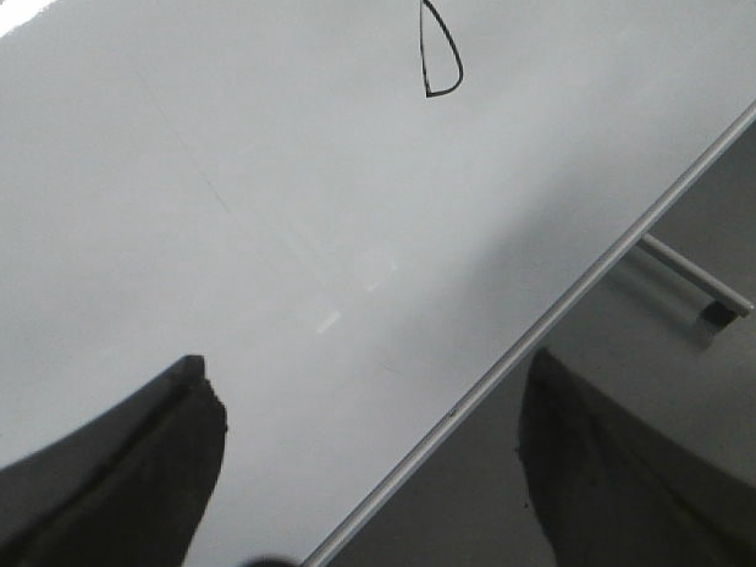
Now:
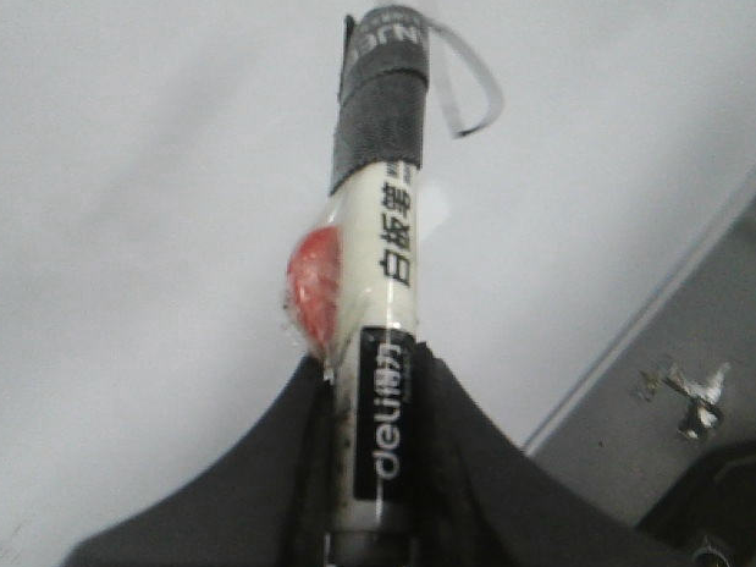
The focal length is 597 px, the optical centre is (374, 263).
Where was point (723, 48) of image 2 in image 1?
[623, 80]
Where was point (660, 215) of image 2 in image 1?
[576, 214]
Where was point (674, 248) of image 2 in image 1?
[588, 248]
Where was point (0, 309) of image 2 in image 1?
[26, 153]
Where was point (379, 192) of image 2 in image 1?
out of view
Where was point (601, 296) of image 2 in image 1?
[528, 277]
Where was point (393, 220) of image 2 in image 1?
out of view
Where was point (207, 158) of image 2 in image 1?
[215, 66]
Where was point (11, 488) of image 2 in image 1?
out of view
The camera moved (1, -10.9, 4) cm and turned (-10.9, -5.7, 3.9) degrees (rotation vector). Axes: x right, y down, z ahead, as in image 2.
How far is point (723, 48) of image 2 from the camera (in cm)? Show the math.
In image 1: (623, 80)
Lens distortion: small
Corrected for the turn = (623, 80) rotated by (10.9, 5.7, -3.9) degrees = (703, -89)
Disparity in y = -89 - 48 = -137 px
Pixels from centre = -89 - 263 = -352 px
Depth = (focal length * move down - pixels from centre * move ahead) / disparity = (597 * (-10.9) - (-352) * 4) / (-137) = (-6507.3 - (-1408)) / (-137) = -5099.3 / (-137) = 37.2 cm
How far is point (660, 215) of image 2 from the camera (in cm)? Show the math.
In image 1: (576, 214)
Lens distortion: small
Corrected for the turn = (576, 214) rotated by (10.9, 5.7, -3.9) degrees = (646, 75)
Disparity in y = 75 - 215 = -140 px
Pixels from centre = 75 - 263 = -188 px
Depth = (focal length * move down - pixels from centre * move ahead) / disparity = (597 * (-10.9) - (-188) * 4) / (-140) = (-6507.3 - (-752)) / (-140) = -5755.3 / (-140) = 41.1 cm
